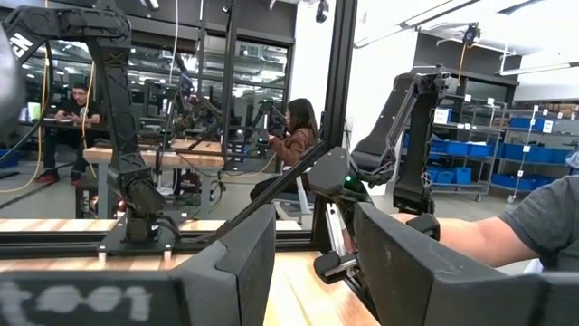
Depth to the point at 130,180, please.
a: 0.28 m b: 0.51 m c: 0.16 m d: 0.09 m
b: 0.51 m

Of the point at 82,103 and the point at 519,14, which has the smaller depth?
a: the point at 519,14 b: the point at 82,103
b: the point at 82,103

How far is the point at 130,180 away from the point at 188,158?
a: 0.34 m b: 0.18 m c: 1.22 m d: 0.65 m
c: 1.22 m

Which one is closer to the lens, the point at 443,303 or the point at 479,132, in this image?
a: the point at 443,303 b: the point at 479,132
a: the point at 443,303

